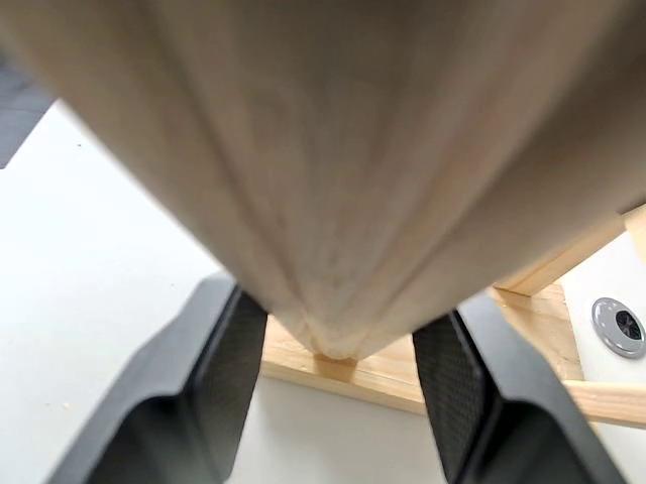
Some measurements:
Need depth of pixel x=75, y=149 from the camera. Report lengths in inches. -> 10.8 inches
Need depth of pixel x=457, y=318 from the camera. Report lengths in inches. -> 2.6 inches
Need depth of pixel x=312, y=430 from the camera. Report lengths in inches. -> 7.3 inches
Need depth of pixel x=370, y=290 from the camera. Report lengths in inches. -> 2.5 inches
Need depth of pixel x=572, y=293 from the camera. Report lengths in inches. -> 10.2 inches
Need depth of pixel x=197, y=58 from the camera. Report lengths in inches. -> 1.3 inches
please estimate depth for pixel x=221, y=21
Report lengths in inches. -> 1.2 inches
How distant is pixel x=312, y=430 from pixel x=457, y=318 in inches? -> 6.1 inches
